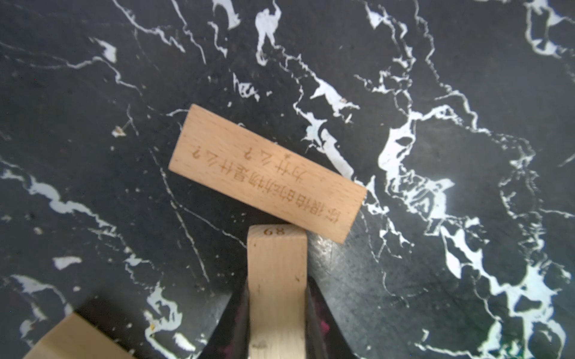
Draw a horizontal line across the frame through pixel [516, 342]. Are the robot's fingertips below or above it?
above
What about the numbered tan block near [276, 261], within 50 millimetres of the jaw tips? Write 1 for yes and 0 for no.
1
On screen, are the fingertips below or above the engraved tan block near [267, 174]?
below
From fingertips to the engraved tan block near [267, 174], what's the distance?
0.054 metres
